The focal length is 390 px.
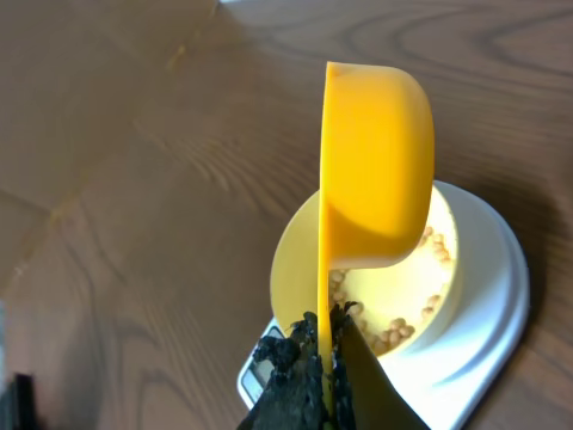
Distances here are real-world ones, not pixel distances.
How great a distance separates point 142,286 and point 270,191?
0.712 ft

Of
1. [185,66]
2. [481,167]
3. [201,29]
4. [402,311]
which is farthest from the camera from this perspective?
[201,29]

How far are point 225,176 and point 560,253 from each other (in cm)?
38.9

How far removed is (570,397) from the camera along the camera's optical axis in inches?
7.49

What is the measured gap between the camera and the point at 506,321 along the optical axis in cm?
20.0

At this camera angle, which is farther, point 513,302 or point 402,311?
point 402,311

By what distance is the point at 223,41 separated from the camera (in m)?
0.762

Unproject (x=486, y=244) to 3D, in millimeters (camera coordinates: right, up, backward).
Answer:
(116, -17, -216)

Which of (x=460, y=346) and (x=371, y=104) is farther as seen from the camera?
(x=460, y=346)

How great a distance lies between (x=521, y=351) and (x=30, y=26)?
907 millimetres

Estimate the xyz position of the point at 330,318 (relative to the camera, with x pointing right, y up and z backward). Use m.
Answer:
(0.010, -0.023, -0.085)

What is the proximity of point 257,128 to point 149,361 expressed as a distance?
0.308 metres

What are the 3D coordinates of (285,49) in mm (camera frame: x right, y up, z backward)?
(0, 249, -582)

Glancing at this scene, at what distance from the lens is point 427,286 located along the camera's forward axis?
0.224 meters

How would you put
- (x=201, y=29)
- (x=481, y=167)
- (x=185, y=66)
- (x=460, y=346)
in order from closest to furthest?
(x=460, y=346)
(x=481, y=167)
(x=185, y=66)
(x=201, y=29)

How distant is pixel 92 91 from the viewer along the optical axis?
2.709 feet

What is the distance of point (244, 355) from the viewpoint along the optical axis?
347mm

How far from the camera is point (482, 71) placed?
0.327 meters

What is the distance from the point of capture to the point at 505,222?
23.1 centimetres

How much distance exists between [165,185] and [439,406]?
0.509 m

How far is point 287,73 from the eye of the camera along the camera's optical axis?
0.543 meters

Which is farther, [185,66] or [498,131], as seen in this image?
[185,66]

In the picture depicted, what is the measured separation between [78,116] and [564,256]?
2.887 ft
